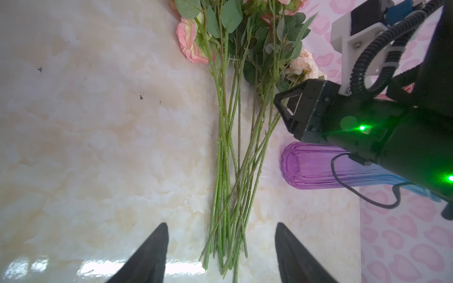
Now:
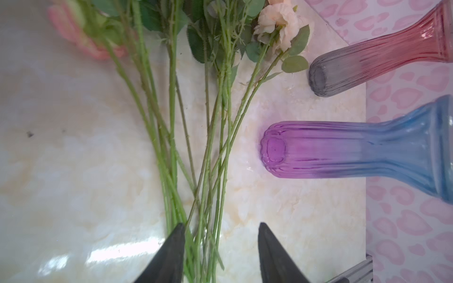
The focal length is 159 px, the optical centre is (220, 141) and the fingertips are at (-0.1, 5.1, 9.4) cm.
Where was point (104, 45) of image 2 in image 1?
[204, 53]
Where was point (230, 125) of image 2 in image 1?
[264, 133]
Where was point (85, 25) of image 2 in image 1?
[195, 38]
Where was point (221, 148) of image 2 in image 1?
[256, 149]
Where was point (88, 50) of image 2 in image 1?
[191, 53]
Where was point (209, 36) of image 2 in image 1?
[261, 65]
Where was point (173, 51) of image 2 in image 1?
[240, 68]
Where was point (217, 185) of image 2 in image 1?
[250, 179]
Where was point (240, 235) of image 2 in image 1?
[260, 232]
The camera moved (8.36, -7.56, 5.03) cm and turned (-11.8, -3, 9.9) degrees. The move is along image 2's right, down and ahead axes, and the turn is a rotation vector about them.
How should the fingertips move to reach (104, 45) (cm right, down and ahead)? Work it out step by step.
Same point in image 1: (204, 53)
Lens distortion: small
Corrected for the turn = (204, 53) rotated by (11.8, 3, -9.9) degrees = (190, 9)
Parallax in x = 190 - 104 = 86 px
Pixels from centre = 190 - 220 = -30 px
Depth = (focal length * move right - pixels from centre * move ahead) / parallax = (159 * 8.36 - (-30) * 5.03) / 86 = (1329.24 - (-150.9)) / 86 = 1480.14 / 86 = 17.2 cm
Right of the camera ≈ -12.6 cm
Down from the camera ≈ -9.8 cm
Offset = (right, down, depth) - fingertips = (-12.6, -9.8, 17.2) - (-0.1, 5.1, 9.4) = (-12.5, -14.9, 7.8) cm
Would closing now pinch that exact spot? no
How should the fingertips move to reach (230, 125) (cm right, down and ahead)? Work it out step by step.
Same point in image 1: (264, 133)
Lens distortion: small
Corrected for the turn = (264, 133) rotated by (11.8, 3, -9.9) degrees = (270, 90)
Parallax in x = 270 - 230 = 40 px
Pixels from centre = 270 - 220 = 50 px
Depth = (focal length * move right - pixels from centre * move ahead) / parallax = (159 * 8.36 - 50 * 5.03) / 40 = (1329.24 - 251.5) / 40 = 1077.74 / 40 = 26.9 cm
Right of the camera ≈ 1.7 cm
Down from the camera ≈ -2.5 cm
Offset = (right, down, depth) - fingertips = (1.7, -2.5, 26.9) - (-0.1, 5.1, 9.4) = (1.8, -7.6, 17.5) cm
Would closing now pinch that exact spot? no
